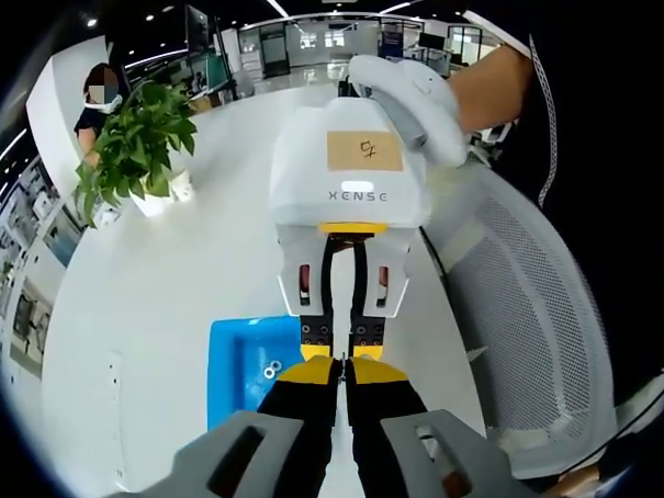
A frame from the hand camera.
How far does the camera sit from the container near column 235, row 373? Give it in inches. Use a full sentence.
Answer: The container near column 235, row 373 appears at a camera distance of 10.0 in.
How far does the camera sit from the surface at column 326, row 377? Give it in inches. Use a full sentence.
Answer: The surface at column 326, row 377 appears at a camera distance of 3.5 in.
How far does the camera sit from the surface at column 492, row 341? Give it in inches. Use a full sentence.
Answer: The surface at column 492, row 341 appears at a camera distance of 9.7 in.
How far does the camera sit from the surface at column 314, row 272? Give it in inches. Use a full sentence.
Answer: The surface at column 314, row 272 appears at a camera distance of 5.7 in.
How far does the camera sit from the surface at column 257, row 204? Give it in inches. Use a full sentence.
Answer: The surface at column 257, row 204 appears at a camera distance of 18.5 in.
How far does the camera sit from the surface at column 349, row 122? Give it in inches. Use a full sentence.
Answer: The surface at column 349, row 122 appears at a camera distance of 2.9 in.
